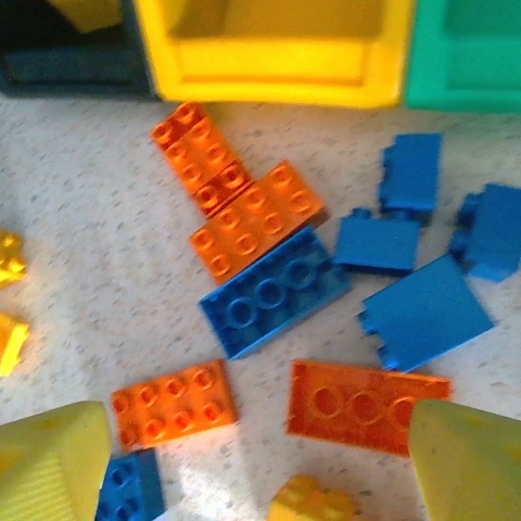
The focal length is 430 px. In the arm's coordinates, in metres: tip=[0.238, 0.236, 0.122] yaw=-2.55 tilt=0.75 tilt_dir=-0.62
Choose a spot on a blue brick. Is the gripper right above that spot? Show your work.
Blue brick: pixel (276, 293)
Spot straight below the gripper: (325, 394)
Offset right in the image ≈ -0.021 m
Offset up in the image ≈ 0.044 m
Image right, in the arm's axes = (cos(yaw), sin(yaw)) = (cos(-2.55), sin(-2.55)) = (-0.830, -0.558)
Image up, in the arm's axes = (-sin(yaw), cos(yaw)) = (0.558, -0.830)
Move = offset right × image right + offset up × image up = -0.021 × (-0.830, -0.558) + 0.044 × (0.558, -0.830) = (0.042, -0.025) m
Target = tip + move = (0.238, 0.236) + (0.042, -0.025) = (0.280, 0.211) m
Length of the move = √(0.042² + (-0.025)²) = 0.049 m
Lined up (within 0.02 m)? 0.049 ≥ 0.02, so no
